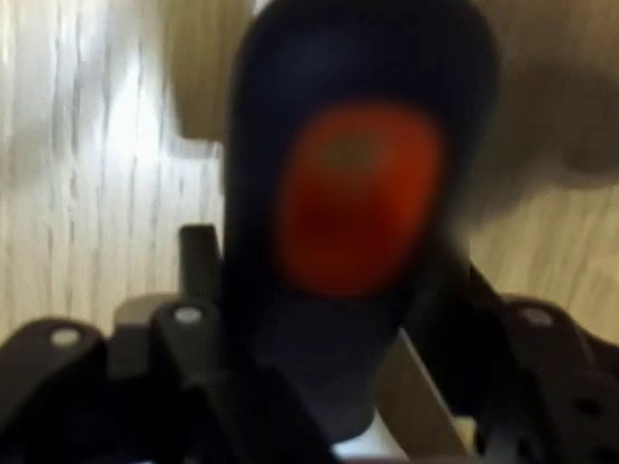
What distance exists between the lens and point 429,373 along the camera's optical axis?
6.27 inches

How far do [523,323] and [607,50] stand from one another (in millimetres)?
91

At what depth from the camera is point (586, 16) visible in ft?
0.639

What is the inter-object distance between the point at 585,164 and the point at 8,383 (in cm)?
15.3

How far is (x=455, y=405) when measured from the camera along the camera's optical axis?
150 mm

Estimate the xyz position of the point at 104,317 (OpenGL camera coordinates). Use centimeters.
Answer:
(-5.7, -2.4, -22.4)

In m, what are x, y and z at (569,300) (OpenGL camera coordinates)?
(0.065, -0.017, -0.227)

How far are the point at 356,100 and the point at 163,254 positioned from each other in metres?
0.116

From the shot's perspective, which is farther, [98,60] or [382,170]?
[98,60]

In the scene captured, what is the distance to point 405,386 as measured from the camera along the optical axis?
0.531 ft

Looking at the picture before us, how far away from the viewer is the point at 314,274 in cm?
12.8

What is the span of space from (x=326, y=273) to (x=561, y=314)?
38mm

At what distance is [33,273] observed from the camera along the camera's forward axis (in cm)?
21.7

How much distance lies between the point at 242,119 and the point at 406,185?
25 mm

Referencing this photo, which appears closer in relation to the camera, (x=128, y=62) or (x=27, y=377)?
(x=27, y=377)

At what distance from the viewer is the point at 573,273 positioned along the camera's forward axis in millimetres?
223

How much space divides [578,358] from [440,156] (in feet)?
0.118

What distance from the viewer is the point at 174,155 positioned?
0.670 feet

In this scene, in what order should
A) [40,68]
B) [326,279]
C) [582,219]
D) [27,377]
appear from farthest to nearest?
[582,219], [40,68], [326,279], [27,377]

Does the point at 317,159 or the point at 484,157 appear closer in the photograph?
the point at 317,159

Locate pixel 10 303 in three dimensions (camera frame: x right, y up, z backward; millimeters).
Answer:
(-84, -20, -221)

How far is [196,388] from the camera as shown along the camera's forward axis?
102 millimetres

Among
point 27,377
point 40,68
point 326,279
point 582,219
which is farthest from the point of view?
point 582,219
